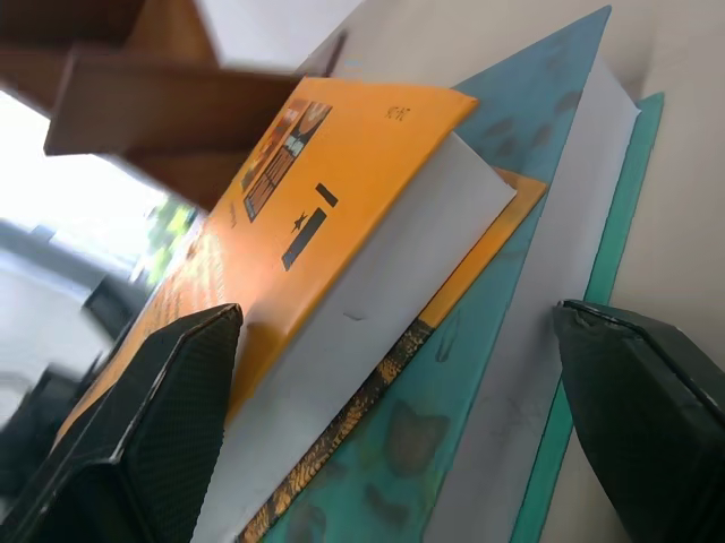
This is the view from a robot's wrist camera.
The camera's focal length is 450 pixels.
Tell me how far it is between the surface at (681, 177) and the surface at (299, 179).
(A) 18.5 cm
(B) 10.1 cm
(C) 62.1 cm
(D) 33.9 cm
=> (B) 10.1 cm
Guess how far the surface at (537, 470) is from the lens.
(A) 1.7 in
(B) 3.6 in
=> (B) 3.6 in
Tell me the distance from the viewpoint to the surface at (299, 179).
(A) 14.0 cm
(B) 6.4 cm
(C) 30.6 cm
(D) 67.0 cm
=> (A) 14.0 cm
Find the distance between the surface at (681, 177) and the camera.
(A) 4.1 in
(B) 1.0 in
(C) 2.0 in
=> (A) 4.1 in
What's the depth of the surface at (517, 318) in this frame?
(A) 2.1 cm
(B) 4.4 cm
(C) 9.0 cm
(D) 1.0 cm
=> (C) 9.0 cm
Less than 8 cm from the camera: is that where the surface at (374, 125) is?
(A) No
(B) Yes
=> (A) No
